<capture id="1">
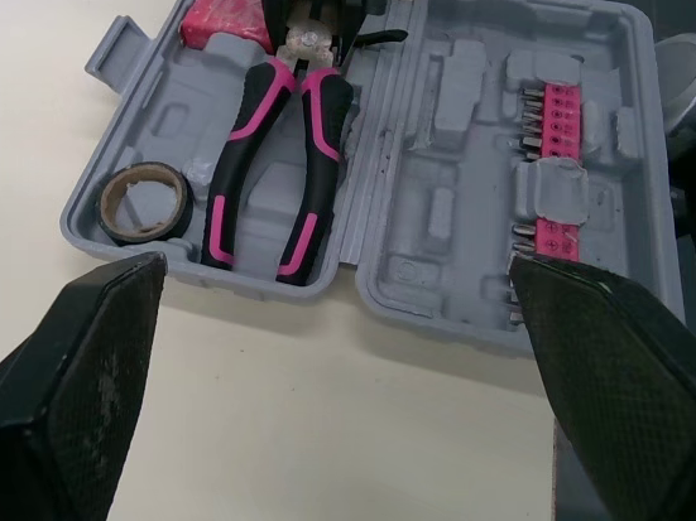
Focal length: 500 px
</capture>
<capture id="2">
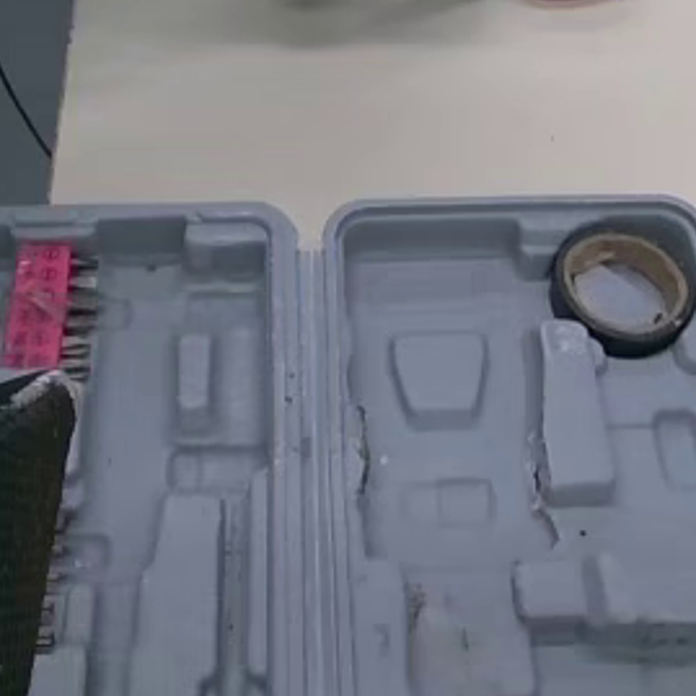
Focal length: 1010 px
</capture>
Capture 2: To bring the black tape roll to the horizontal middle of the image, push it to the left.
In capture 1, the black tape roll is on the left.
